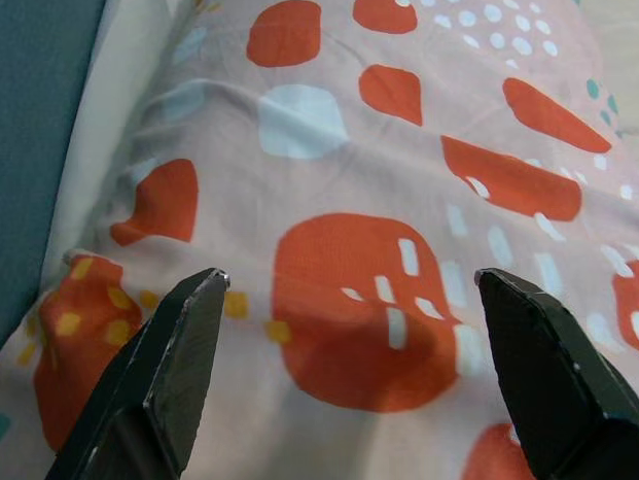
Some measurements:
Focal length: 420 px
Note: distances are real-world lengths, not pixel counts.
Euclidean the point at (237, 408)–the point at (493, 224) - 13 cm.
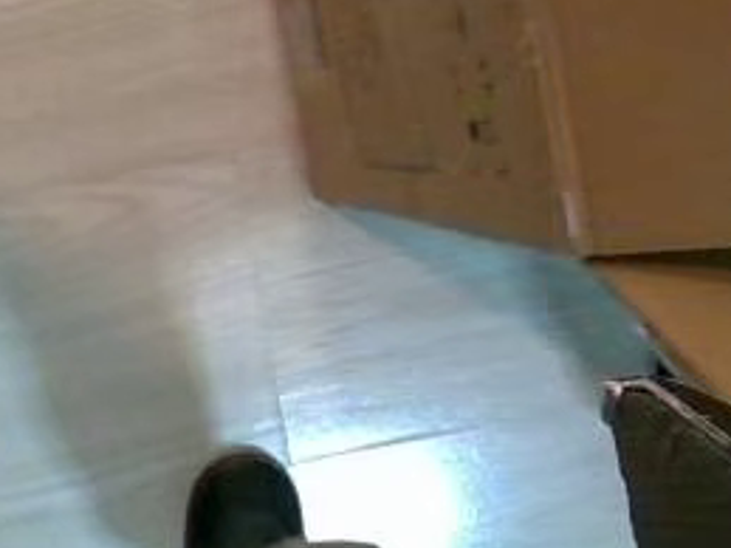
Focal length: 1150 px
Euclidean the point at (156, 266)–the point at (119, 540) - 15 cm.
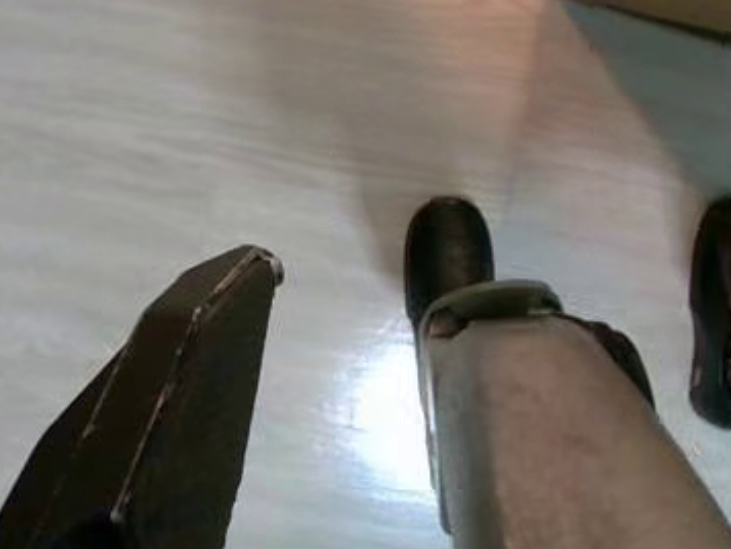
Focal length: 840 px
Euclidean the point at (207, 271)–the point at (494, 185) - 53 cm.
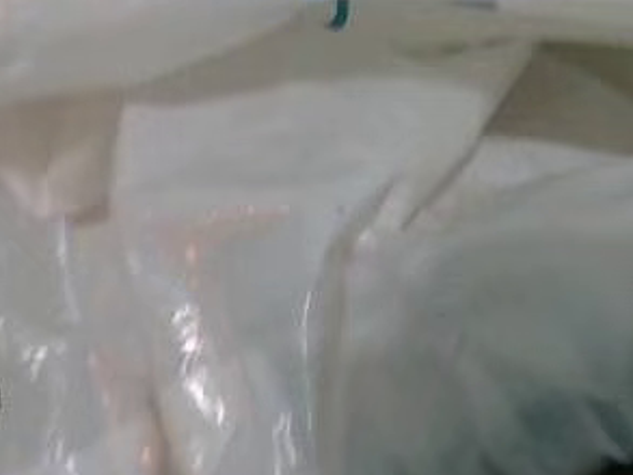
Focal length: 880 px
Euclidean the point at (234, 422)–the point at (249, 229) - 3 cm.
